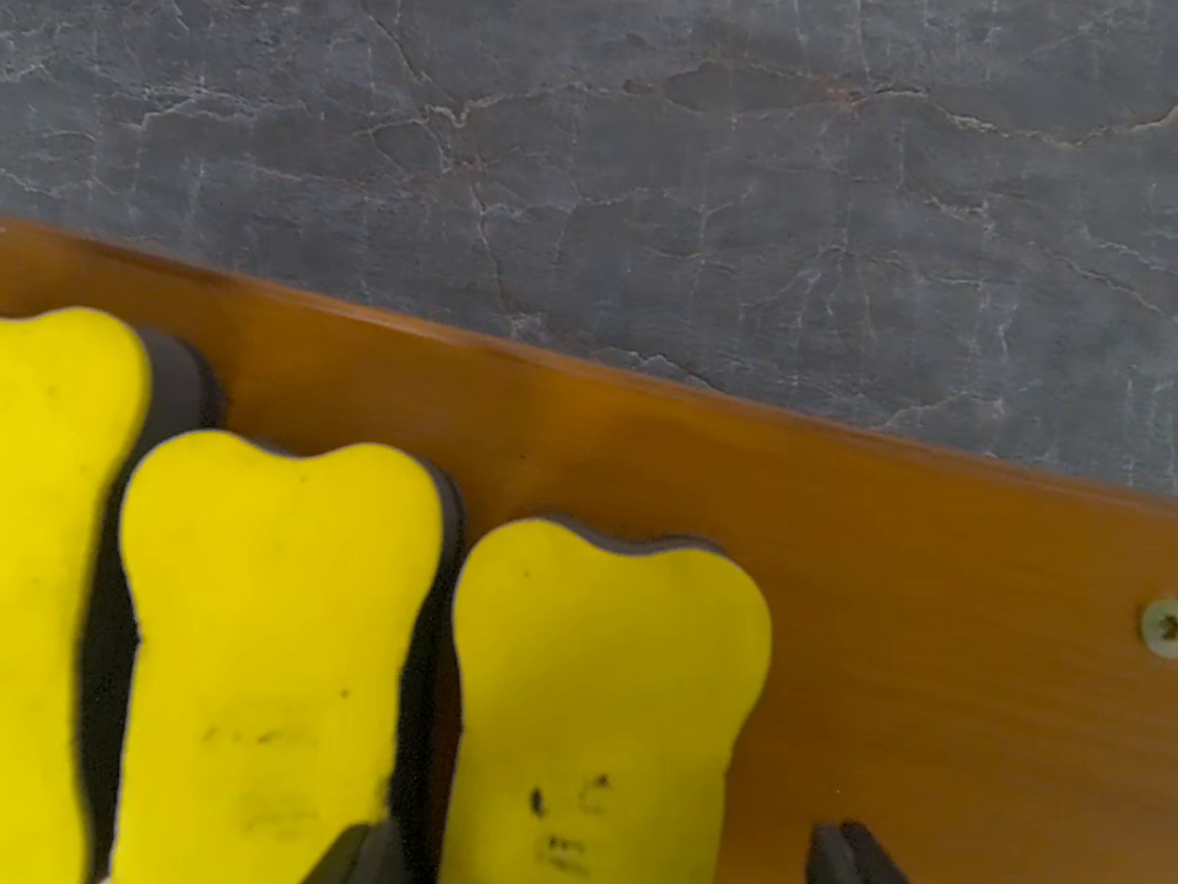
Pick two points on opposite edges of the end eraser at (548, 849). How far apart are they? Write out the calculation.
Physical span ≈ 3.2 cm
Edge pixels: (442, 834), (717, 874)
Span in the image = √((717 - 442)² + (874 - 834)²) = 278 px
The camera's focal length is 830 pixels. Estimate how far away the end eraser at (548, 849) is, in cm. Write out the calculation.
Distance = focal length × physical span / span in the image = 830 × 3.2 / 278 = 9.6 cm
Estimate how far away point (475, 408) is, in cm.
12.0
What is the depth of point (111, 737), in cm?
10.3
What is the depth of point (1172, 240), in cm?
26.3
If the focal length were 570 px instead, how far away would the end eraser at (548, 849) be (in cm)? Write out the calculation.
Distance = focal length × physical span / span in the image = 570 × 3.2 / 278 = 6.6 cm
